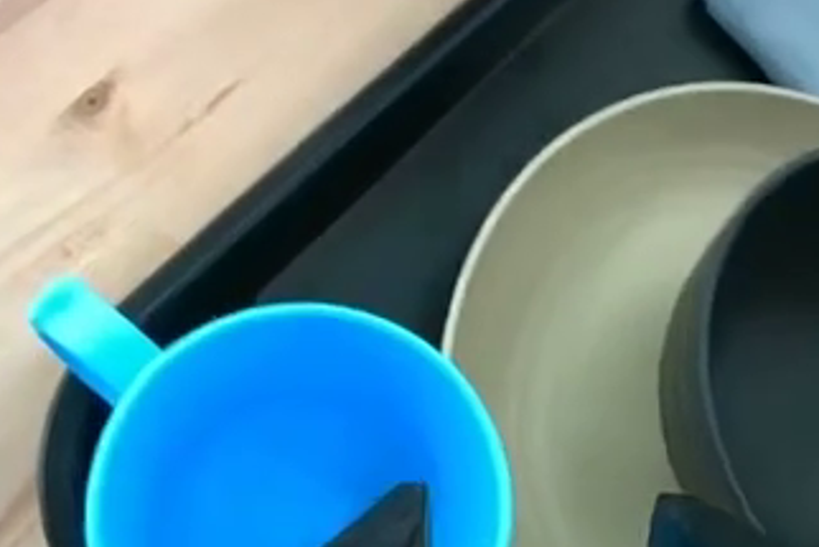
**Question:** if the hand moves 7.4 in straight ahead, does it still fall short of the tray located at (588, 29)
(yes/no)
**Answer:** yes

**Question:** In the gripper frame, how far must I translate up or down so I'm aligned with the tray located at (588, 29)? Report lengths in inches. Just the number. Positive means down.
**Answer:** -3.0

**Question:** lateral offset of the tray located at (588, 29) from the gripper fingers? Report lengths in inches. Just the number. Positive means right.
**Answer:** 1.5

